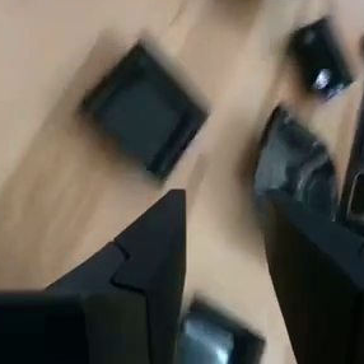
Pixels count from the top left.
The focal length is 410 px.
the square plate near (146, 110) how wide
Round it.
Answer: 0.06 m
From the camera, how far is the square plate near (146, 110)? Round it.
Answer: 0.23 m
